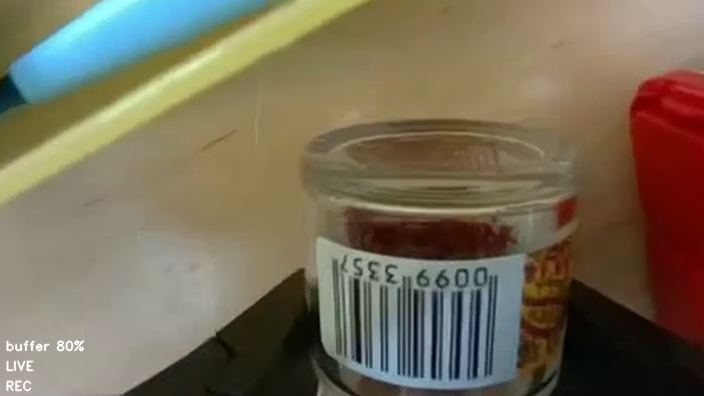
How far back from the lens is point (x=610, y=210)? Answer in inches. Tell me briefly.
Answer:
Around 3.8 inches.
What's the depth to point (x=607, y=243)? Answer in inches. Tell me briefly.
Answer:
I'd say 3.9 inches.
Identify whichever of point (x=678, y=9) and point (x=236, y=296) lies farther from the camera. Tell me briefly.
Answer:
Point (x=236, y=296) is more distant.
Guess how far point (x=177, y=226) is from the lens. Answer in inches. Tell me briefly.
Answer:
Somewhere near 4.2 inches.
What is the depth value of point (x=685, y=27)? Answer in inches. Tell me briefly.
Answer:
I'd estimate 3.4 inches.
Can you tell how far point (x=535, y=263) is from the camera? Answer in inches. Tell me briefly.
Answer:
2.6 inches from the camera.
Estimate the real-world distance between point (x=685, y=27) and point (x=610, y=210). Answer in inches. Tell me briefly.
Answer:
About 1.3 inches.
